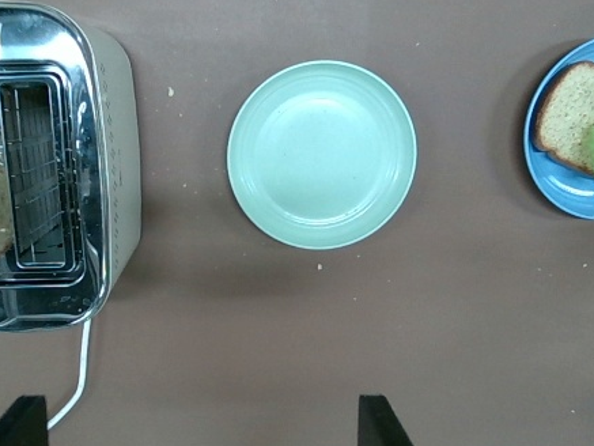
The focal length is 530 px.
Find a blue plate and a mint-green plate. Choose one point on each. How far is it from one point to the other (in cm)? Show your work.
Blue plate: at (577, 193), depth ≈ 58.3 cm
Mint-green plate: at (322, 152), depth ≈ 56.9 cm
Difference across the image ≈ 29.0 cm
Depth difference = 58.3 - 56.9 = 1.4 cm
Distance = √(difference across the image² + depth difference²) = √(29.0² + 1.4²) = 29.0 cm
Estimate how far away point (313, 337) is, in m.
0.624
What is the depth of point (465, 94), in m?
0.567
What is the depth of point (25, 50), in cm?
36.8
